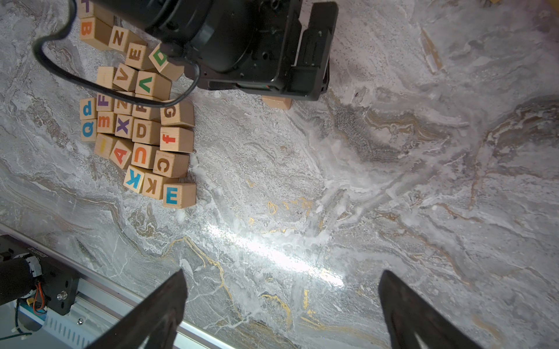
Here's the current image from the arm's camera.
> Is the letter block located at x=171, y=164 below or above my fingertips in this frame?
above
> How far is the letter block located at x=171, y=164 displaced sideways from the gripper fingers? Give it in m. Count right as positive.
-0.143
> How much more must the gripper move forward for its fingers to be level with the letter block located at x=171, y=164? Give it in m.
0.171
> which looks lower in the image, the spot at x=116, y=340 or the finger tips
the spot at x=116, y=340
